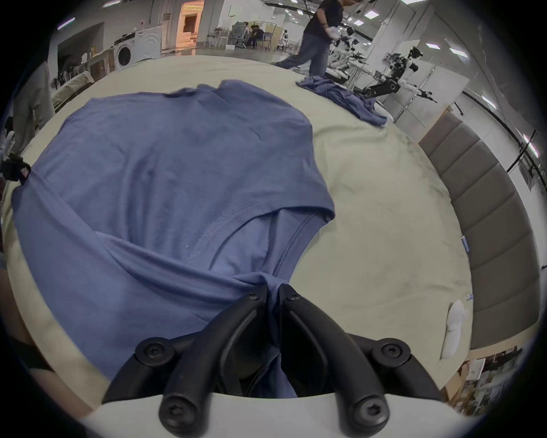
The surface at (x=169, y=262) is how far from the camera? approx. 9.3 centimeters
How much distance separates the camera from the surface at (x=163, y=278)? approx. 9.1 centimeters
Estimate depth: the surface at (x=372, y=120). approx. 42.5 centimeters
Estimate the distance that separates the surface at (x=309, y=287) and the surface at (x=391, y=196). approx. 23.0 centimeters
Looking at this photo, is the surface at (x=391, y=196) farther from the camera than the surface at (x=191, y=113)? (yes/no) yes
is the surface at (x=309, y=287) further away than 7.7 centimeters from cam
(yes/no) yes
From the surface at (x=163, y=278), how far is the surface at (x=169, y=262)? approx. 1.3 centimeters
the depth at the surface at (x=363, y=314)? approx. 12.8 centimeters
